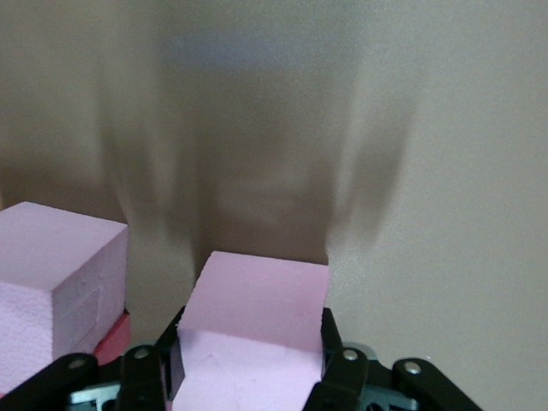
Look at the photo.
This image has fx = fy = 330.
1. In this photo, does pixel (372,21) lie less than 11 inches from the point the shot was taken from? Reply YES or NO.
YES
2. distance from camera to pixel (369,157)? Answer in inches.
Pixel (369,157) lies at roughly 6.1 inches from the camera.
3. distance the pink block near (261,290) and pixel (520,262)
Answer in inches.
A straight line from the pink block near (261,290) to pixel (520,262) would be 5.2 inches long.
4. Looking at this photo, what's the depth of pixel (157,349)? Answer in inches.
From the viewpoint of this photo, pixel (157,349) is 4.2 inches away.
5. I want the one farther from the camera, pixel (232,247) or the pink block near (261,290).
Ranking pixel (232,247) and the pink block near (261,290) by depth, the farther comes out as pixel (232,247).
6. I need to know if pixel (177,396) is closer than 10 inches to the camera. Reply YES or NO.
YES
